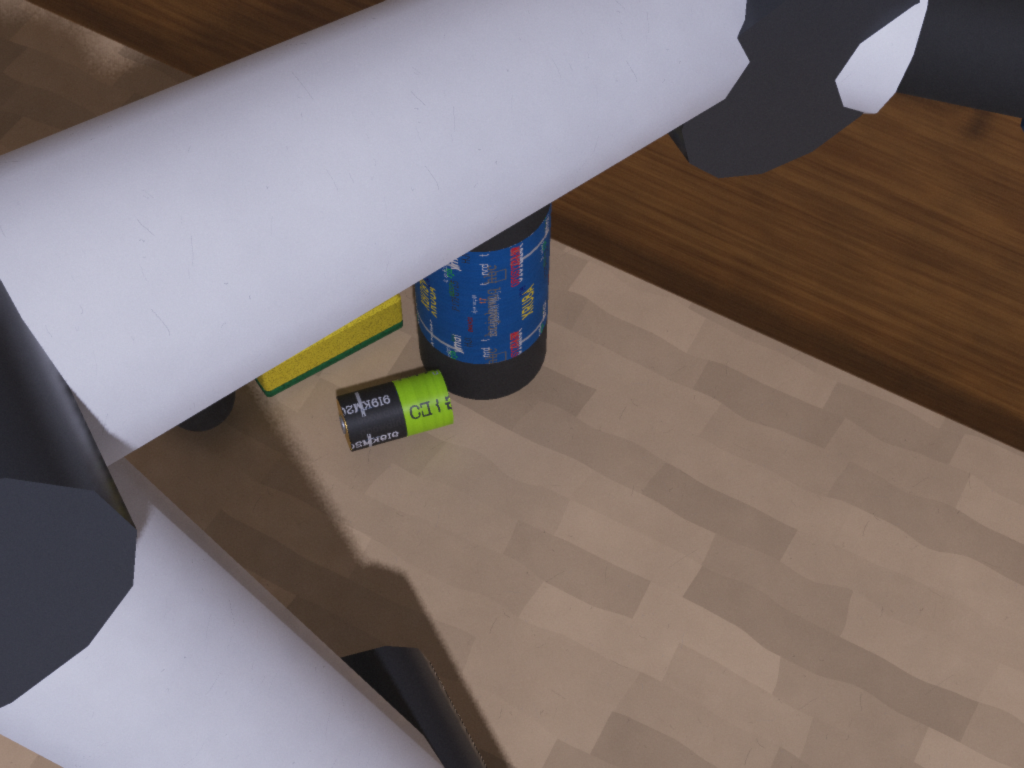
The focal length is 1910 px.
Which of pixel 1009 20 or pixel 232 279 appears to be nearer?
pixel 232 279

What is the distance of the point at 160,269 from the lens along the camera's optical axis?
46.8 centimetres

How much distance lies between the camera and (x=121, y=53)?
1259 millimetres

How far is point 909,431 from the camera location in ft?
3.648

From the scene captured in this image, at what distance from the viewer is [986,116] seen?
1.338 metres

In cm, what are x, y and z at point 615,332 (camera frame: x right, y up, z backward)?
(6.2, 3.1, -114.7)

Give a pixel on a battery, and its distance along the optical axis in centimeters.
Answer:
[395, 410], 108.3 centimeters

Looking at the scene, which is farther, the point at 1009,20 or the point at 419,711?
the point at 419,711

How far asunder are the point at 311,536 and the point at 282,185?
59.1 cm

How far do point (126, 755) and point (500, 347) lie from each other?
1.779 ft

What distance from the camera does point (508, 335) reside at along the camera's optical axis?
1068 millimetres

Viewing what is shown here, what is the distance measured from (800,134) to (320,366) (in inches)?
17.12

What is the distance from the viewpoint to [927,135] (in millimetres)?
1383

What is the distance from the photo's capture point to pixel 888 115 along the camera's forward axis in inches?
54.63

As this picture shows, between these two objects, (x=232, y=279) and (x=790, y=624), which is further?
(x=790, y=624)

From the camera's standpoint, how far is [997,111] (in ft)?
2.572

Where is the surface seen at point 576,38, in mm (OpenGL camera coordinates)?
(21, 111, -613)

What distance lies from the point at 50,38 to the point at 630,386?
1.512 feet
